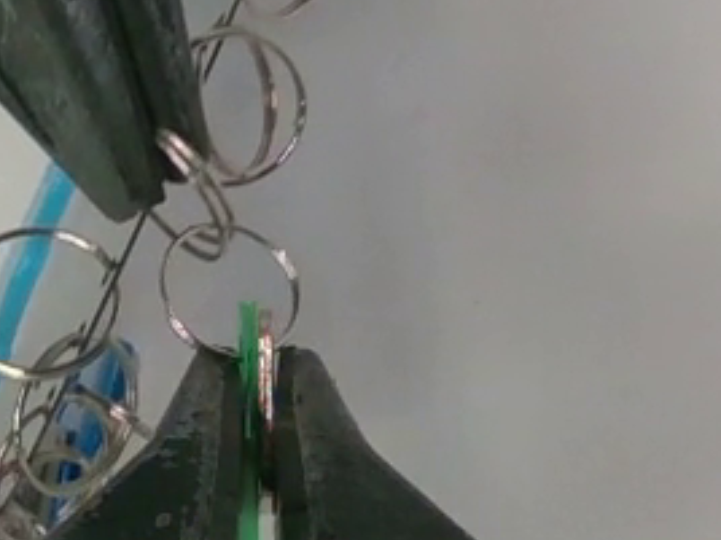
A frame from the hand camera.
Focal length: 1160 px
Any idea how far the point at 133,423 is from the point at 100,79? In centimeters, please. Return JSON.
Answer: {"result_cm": 18.3}
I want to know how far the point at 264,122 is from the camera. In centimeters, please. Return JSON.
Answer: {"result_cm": 31.9}
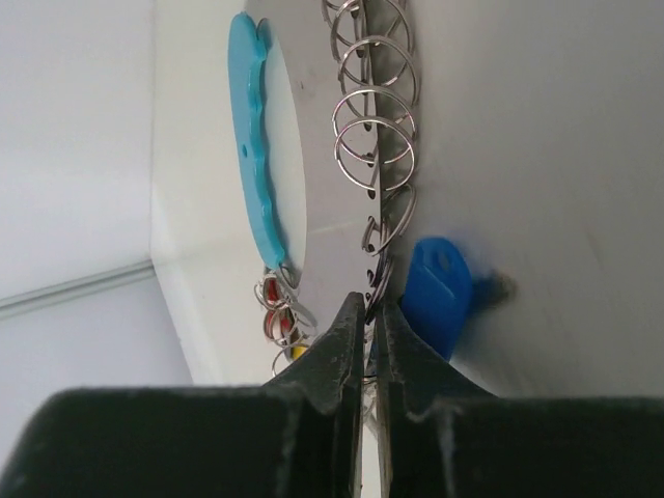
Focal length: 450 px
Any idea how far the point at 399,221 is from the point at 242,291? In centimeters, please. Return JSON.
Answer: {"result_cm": 22.6}
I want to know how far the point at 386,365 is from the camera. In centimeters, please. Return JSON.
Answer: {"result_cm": 8.7}
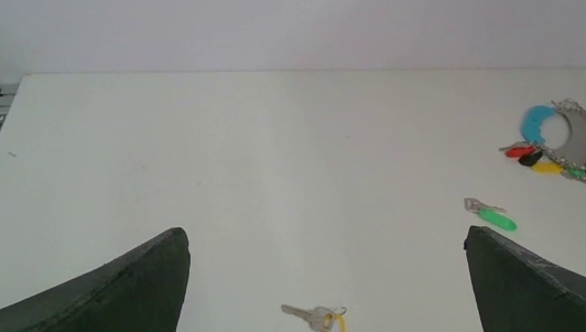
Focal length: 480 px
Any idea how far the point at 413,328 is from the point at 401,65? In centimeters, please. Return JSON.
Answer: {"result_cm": 49.1}
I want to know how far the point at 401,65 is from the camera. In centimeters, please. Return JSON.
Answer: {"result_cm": 80.8}
